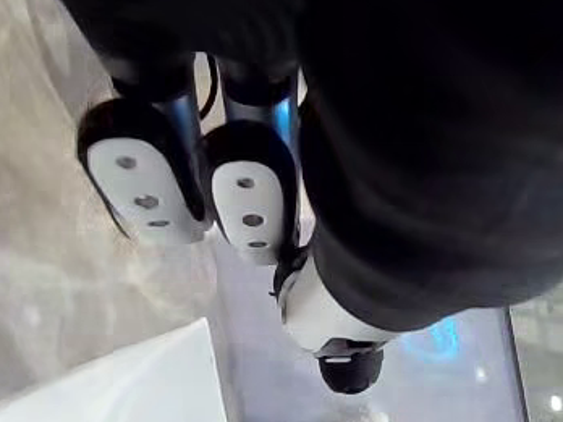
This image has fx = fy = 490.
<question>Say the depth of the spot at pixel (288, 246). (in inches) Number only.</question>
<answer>4.6</answer>
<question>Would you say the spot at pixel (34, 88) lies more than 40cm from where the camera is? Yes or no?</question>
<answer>no</answer>
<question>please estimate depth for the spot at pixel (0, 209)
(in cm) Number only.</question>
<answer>12.3</answer>
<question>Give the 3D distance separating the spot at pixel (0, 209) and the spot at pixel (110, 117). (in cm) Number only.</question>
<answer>4.6</answer>
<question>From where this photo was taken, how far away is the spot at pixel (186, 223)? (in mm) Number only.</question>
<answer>121</answer>
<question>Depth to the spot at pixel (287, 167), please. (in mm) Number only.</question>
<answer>99</answer>
